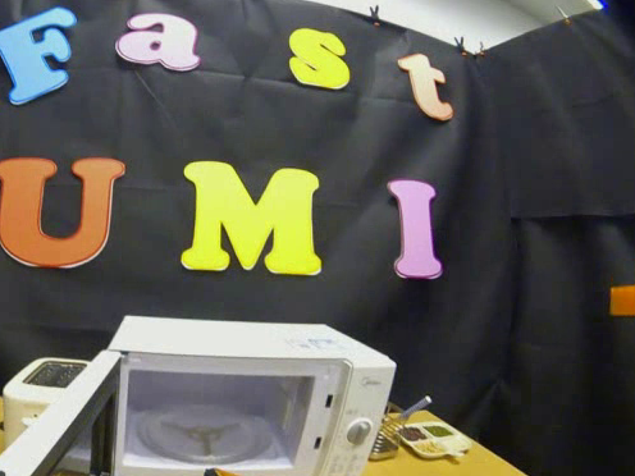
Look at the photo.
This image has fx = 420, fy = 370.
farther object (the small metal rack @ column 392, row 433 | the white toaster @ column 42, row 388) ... the small metal rack
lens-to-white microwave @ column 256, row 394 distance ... 588 millimetres
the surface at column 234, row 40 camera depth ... 989 millimetres
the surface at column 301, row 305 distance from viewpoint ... 962 millimetres
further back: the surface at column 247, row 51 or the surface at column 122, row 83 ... the surface at column 247, row 51
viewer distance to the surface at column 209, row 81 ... 946 millimetres
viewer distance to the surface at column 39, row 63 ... 762 millimetres
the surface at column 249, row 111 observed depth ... 973 millimetres
